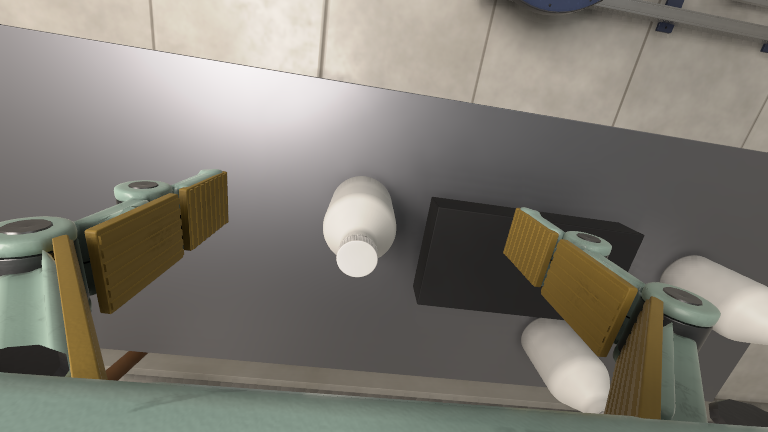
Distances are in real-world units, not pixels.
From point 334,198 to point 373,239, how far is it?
0.112 meters

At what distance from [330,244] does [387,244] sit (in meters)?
0.082

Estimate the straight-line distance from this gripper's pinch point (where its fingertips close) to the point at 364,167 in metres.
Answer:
0.378

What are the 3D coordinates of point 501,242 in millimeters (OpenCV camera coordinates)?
(191, 43, 517)

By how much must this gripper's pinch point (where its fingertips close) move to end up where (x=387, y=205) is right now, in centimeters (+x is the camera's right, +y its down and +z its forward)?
(1.2, -1.4, 26.7)

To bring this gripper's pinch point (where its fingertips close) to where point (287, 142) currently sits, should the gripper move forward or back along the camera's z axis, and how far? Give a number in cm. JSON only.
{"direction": "forward", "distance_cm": 34.8}

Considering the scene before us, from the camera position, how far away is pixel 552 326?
65.6 cm

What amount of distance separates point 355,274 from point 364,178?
0.209 metres

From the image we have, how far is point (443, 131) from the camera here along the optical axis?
55.2cm

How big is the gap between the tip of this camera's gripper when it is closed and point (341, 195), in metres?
0.279

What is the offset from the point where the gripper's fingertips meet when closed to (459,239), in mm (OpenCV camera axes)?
(128, 39, 312)

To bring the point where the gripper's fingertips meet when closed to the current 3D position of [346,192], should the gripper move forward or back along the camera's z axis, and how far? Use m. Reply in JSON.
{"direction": "forward", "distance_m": 0.275}

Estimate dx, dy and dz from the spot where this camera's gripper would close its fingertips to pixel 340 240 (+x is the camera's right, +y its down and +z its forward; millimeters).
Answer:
(-51, 34, 224)

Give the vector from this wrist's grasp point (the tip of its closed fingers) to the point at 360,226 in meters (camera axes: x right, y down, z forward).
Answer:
(-0.024, 0.015, 0.219)

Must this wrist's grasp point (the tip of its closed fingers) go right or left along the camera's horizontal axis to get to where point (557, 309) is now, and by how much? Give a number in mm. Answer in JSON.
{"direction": "right", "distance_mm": 89}

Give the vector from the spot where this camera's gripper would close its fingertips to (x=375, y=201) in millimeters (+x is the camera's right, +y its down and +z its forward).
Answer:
(-6, -19, 251)

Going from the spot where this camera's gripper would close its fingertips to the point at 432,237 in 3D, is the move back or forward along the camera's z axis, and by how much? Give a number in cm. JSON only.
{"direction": "forward", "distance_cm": 30.9}

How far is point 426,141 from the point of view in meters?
0.557

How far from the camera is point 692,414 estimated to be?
0.076 metres

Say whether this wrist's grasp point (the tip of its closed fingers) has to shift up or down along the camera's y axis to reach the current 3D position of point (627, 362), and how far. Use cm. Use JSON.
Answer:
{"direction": "down", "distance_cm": 4.5}
